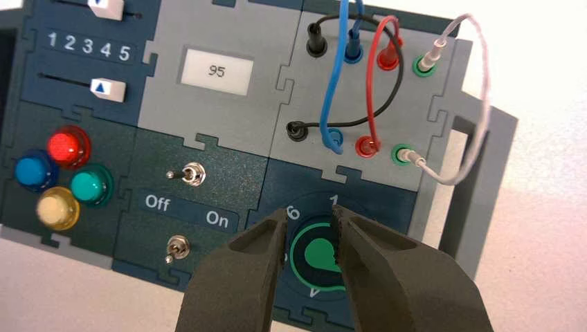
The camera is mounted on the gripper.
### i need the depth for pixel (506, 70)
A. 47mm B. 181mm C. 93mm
B

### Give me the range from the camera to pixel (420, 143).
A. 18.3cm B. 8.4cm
A

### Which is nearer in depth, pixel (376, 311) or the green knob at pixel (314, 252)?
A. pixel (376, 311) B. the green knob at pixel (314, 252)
A

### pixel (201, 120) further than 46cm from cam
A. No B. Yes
A

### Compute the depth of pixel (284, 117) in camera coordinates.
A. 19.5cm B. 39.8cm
A

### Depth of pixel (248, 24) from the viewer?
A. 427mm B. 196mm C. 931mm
B

